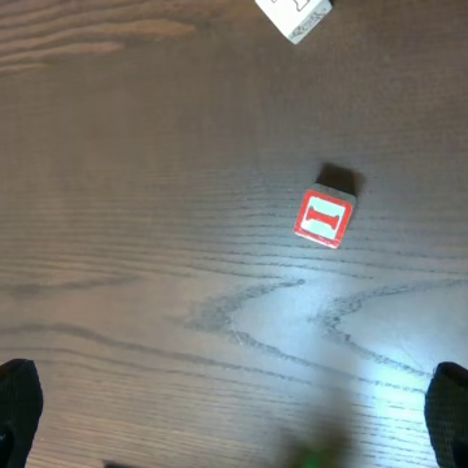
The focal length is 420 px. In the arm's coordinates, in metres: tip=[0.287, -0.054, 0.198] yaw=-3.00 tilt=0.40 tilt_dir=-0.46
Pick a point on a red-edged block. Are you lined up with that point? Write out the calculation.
Red-edged block: pixel (325, 212)
Spot straight below the gripper: (325, 227)
Offset right in the picture ~ -0.001 m
Offset up in the picture ~ 0.010 m
Picture right, in the arm's axes = (cos(yaw), sin(yaw)) = (cos(-3.00), sin(-3.00)) = (-0.990, -0.141)
Picture up, in the arm's axes = (-sin(yaw), cos(yaw)) = (0.141, -0.990)
Move = offset right * picture right + offset up * picture up = -0.001 * (-0.990, -0.141) + 0.010 * (0.141, -0.990) = (0.002, -0.010) m
Target = tip + move = (0.287, -0.054) + (0.002, -0.010) = (0.289, -0.064) m
Distance to move = sqrt(0.002**2 + (-0.010)**2) = 0.010 m
Lined up (within 0.02 m)? 0.010 < 0.02, so yes
